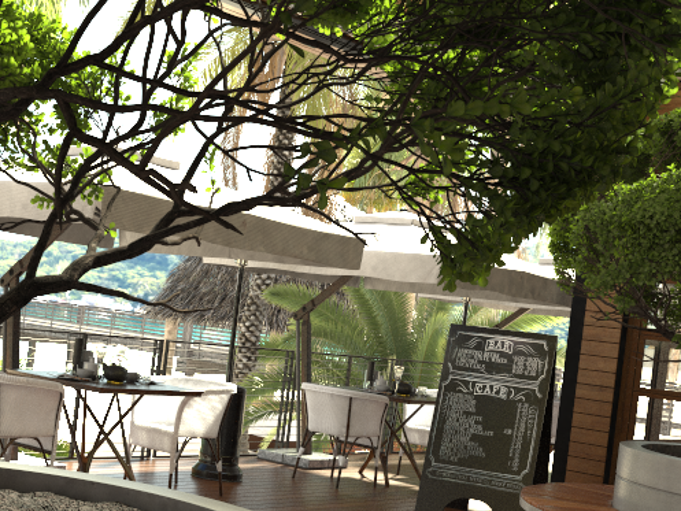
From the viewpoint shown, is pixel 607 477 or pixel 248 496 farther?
pixel 607 477

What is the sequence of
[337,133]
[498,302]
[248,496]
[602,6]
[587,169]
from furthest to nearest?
[498,302] → [248,496] → [602,6] → [587,169] → [337,133]

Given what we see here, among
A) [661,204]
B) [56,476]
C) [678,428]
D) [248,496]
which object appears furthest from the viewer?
[678,428]

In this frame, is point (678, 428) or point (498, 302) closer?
point (678, 428)

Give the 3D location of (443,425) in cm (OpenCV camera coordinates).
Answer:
(73, 122, 880)

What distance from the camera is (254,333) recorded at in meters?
17.6

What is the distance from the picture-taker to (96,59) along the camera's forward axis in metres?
1.84

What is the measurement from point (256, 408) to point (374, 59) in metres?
15.2

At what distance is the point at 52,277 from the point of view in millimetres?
2514

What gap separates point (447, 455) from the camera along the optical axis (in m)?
8.71

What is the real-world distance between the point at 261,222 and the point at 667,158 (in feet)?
7.44

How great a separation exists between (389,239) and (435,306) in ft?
26.1

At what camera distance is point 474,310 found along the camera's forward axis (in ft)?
58.6

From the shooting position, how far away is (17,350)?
826 centimetres

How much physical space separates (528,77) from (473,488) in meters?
6.48

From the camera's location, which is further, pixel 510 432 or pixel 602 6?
pixel 510 432

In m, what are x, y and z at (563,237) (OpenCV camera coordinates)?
(1.21, -0.09, 6.85)

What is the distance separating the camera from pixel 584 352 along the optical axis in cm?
1002

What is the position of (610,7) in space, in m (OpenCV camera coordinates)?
(0.43, -0.39, 2.02)

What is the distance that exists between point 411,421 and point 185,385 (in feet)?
10.0

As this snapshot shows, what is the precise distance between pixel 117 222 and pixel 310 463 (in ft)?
15.6

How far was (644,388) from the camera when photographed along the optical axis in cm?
984

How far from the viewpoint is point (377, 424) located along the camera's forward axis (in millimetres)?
9909
